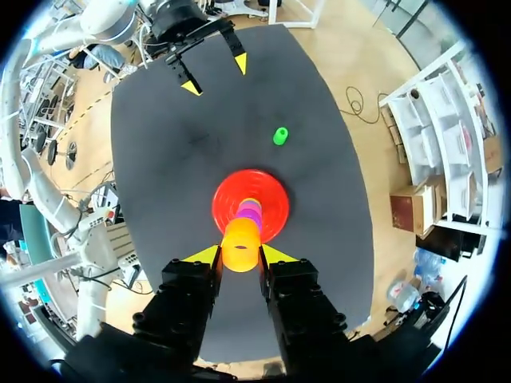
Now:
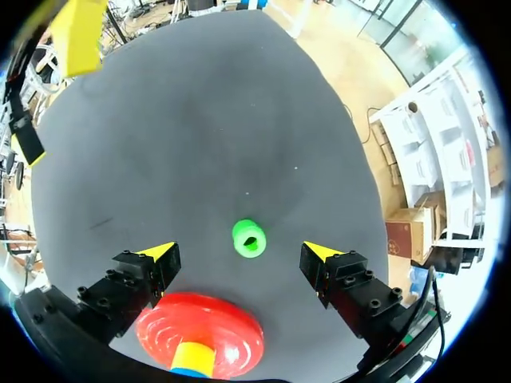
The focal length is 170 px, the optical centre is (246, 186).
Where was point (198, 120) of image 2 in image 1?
[258, 94]
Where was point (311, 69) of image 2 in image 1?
[311, 71]
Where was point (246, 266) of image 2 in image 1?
[280, 155]
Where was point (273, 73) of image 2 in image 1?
[291, 74]
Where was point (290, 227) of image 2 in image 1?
[299, 139]
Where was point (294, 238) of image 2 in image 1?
[301, 145]
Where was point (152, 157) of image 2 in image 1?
[236, 109]
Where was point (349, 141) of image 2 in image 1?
[329, 106]
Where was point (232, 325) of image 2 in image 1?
[274, 184]
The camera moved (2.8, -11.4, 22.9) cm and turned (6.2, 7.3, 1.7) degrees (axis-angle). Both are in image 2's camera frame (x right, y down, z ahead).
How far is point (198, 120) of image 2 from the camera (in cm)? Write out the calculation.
Same point in image 1: (258, 94)
Lens distortion: too large to triangulate
Depth by eye ≈ 17.6 cm
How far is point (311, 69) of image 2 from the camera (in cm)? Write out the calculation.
Same point in image 1: (311, 71)
Lens distortion: too large to triangulate
Depth by eye ≈ 19.6 cm
